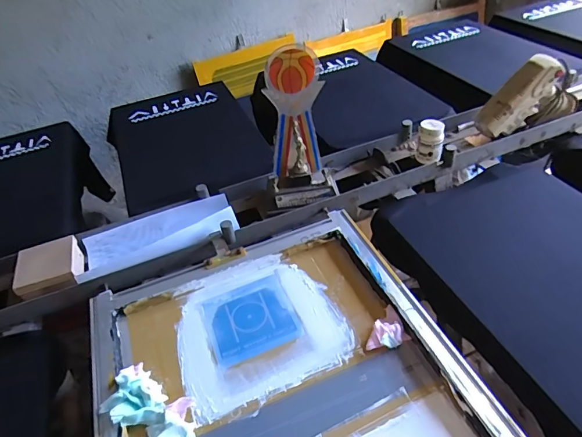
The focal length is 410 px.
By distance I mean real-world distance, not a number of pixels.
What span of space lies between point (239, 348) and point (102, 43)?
1968 millimetres

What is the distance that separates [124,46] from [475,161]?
6.037 ft

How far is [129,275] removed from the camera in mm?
843

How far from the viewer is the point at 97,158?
2.28 m

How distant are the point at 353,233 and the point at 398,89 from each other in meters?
0.87

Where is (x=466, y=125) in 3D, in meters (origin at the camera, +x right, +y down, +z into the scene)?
(0.489, -0.259, 1.150)

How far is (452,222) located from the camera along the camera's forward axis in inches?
35.91

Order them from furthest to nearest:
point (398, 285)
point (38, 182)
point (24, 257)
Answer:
point (38, 182) > point (24, 257) > point (398, 285)

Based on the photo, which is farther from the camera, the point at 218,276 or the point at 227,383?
the point at 218,276

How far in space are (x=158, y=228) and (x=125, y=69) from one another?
1.54 m

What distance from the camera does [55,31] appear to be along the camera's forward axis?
2007 mm

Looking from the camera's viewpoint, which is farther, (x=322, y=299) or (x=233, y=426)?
(x=322, y=299)

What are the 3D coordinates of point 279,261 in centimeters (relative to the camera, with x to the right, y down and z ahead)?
(-2.3, 8.7, 83.9)

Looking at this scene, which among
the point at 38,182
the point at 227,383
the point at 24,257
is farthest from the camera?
the point at 38,182

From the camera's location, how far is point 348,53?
5.806 ft

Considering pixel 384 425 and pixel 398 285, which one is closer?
pixel 384 425

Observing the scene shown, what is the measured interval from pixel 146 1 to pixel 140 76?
365 mm

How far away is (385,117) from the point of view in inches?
62.29

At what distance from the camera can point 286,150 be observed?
94.6 cm

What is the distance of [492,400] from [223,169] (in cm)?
83.7

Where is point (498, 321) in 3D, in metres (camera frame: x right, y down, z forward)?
(0.347, 0.172, 0.691)

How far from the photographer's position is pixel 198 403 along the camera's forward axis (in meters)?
0.64

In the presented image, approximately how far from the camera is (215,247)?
0.85m
